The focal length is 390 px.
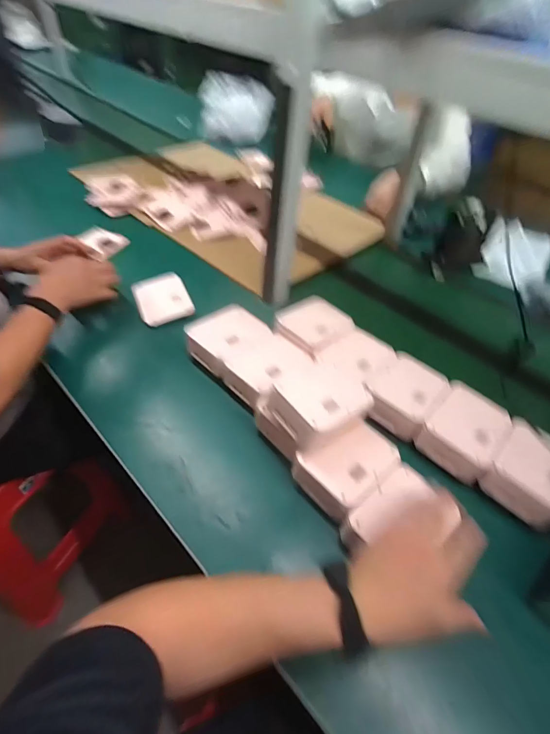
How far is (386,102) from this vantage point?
1.255m

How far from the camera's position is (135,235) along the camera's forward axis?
0.926 metres

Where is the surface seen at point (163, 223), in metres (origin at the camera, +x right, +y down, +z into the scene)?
(-0.280, -0.361, 0.971)

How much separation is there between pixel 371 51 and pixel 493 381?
22.29 inches

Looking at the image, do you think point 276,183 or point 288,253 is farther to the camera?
point 288,253

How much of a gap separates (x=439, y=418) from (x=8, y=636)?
1133mm

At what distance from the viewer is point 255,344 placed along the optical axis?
0.663 m

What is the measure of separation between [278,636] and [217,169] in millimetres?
1317

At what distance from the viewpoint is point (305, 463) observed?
1.665 feet

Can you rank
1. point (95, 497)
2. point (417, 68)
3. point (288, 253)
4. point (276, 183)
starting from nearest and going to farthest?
point (417, 68)
point (276, 183)
point (288, 253)
point (95, 497)

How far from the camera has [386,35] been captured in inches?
18.44

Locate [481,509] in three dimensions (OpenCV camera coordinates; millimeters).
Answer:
(283, 196, 528)

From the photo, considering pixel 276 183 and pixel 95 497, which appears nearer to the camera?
pixel 276 183

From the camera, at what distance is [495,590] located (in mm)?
478

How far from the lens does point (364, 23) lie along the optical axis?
47.3cm

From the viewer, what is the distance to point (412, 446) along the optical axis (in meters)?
0.579

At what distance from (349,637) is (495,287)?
854mm

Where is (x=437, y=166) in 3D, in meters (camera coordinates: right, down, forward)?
(0.492, -0.609, 1.166)

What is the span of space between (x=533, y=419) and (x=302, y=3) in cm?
78.0

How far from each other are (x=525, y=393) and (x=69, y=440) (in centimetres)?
104.5

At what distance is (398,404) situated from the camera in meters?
0.570

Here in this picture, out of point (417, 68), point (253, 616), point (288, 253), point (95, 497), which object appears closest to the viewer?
point (253, 616)

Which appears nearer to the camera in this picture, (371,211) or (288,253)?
(288,253)
